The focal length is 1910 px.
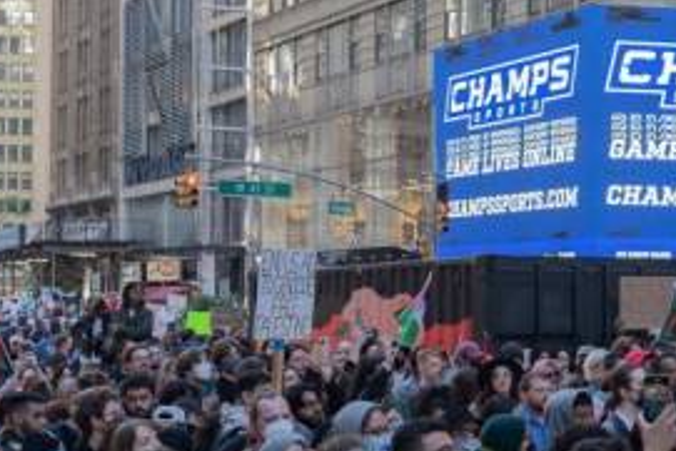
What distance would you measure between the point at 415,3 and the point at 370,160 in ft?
18.4

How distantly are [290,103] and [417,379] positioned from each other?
170 feet

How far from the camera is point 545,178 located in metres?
47.1

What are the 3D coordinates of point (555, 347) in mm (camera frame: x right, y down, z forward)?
(3346, 1888, 29350)

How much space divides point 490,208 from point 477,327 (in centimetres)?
2215

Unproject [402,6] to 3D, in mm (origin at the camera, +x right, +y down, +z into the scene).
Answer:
(2037, -6884, 60067)

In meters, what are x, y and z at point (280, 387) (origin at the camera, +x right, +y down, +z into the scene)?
(-0.45, 1.29, 15.26)

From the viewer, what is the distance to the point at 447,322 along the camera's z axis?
30018mm

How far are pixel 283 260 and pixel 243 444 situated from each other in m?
8.28

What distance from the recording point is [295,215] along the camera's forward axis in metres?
70.8

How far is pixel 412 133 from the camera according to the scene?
193 ft

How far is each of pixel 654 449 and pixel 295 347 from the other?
54.8ft

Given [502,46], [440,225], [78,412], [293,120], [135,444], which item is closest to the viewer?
[135,444]

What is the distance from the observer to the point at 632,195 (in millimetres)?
45285

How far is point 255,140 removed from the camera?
74734mm

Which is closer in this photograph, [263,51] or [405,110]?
[405,110]

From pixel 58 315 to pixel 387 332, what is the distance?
22.0 metres

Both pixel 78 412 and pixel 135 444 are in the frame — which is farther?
pixel 78 412

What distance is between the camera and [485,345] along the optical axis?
89.1 feet

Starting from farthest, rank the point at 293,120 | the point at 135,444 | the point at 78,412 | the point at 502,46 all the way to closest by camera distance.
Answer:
the point at 293,120 → the point at 502,46 → the point at 78,412 → the point at 135,444

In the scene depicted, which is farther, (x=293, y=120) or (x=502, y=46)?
(x=293, y=120)

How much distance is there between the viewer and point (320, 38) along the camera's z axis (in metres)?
67.3

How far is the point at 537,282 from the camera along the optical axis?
2934 centimetres
